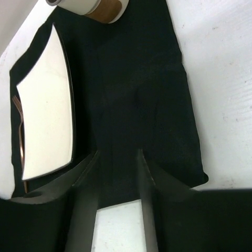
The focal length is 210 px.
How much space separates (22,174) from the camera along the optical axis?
0.41 meters

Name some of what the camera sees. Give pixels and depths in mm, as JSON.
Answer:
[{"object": "plate", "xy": [47, 120], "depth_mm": 347}]

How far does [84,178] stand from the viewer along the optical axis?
0.09 meters

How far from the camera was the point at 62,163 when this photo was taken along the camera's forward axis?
0.29 metres

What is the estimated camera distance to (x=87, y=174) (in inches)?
3.86

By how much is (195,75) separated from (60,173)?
9.73 inches

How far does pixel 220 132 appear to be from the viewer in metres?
0.18

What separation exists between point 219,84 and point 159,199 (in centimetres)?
15.7

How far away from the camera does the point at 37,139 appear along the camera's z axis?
0.38 meters

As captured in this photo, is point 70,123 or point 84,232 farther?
point 70,123

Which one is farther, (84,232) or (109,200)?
(109,200)

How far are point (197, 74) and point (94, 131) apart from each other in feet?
0.50

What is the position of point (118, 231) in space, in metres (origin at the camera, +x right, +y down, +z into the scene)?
(-0.010, 0.134, 0.261)

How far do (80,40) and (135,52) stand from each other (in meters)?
0.12

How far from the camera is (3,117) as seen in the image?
1.928ft

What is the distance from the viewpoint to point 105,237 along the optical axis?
0.905 ft

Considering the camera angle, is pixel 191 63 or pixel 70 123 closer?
pixel 191 63

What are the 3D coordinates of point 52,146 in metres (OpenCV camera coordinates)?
(-0.115, 0.033, 0.325)
